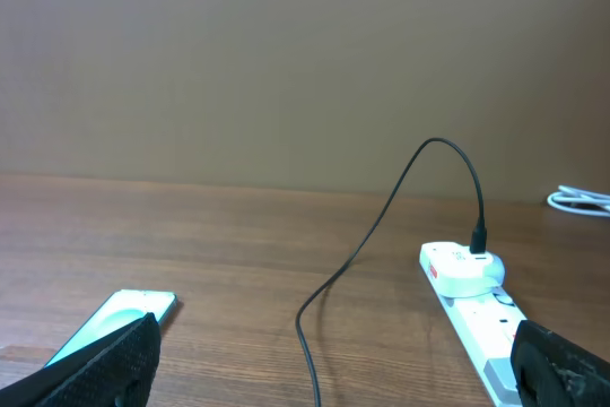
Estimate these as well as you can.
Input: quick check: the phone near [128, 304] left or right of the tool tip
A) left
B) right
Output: A) left
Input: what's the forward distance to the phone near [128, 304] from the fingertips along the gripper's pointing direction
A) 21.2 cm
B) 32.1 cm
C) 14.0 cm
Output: A) 21.2 cm
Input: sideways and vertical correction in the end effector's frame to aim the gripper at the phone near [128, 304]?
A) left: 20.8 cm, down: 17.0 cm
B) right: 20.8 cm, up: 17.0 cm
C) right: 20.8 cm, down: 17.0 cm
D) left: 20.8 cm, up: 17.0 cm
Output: A) left: 20.8 cm, down: 17.0 cm
